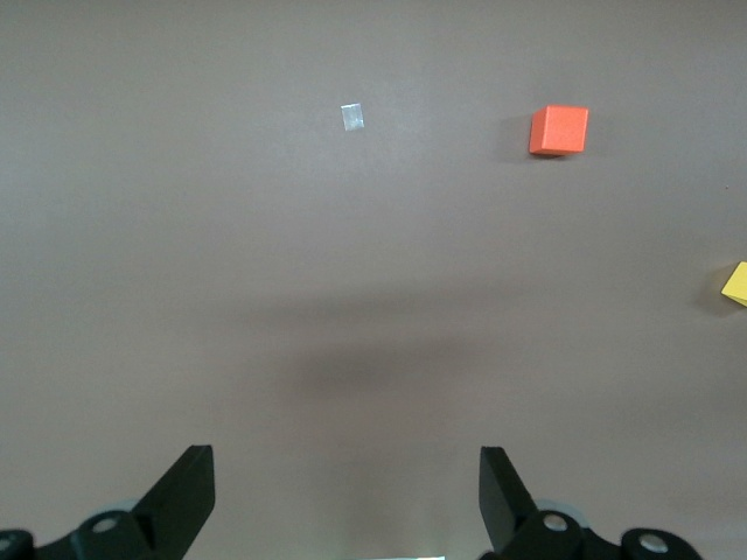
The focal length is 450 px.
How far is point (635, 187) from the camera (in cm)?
58.0
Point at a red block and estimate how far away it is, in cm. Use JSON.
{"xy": [558, 125], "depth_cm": 51.6}
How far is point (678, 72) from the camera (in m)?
0.55
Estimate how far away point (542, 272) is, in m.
0.60
